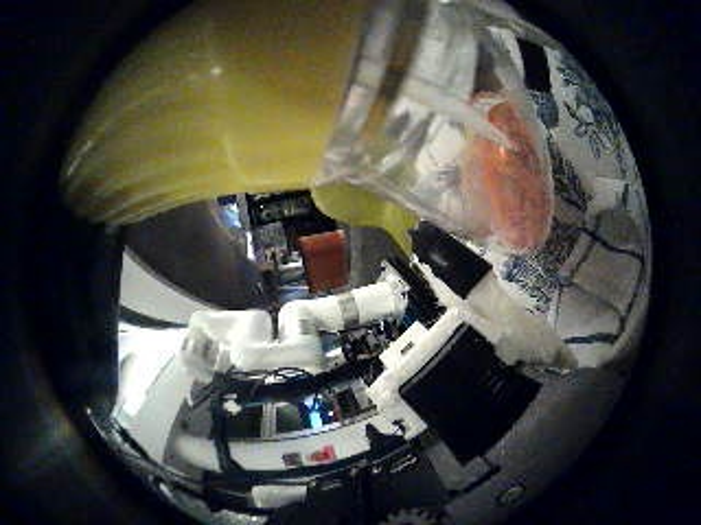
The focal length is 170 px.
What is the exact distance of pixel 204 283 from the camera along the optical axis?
1881 millimetres

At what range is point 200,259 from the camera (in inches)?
72.39

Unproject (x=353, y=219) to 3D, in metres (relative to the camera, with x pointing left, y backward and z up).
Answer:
(-0.022, -0.832, 0.200)

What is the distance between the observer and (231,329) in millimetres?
315

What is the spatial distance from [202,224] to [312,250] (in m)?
1.789

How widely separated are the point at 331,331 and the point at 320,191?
0.573 m

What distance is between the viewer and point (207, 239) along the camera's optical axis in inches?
79.90

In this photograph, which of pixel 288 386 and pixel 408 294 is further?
pixel 408 294

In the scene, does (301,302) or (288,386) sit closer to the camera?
(288,386)

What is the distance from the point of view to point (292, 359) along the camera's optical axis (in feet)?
0.934

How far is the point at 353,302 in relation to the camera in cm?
41.4

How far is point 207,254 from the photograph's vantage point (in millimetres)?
2006

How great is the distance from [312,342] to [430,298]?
0.941 feet

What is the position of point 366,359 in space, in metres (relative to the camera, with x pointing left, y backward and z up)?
(-0.041, -0.353, -0.237)

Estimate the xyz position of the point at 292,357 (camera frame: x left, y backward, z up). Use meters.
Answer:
(0.111, -0.285, -0.193)

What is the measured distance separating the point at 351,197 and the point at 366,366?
644 mm

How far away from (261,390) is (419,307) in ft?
1.272

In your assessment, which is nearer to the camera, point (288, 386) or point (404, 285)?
point (288, 386)

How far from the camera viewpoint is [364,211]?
786 millimetres

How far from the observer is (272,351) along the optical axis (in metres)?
0.276
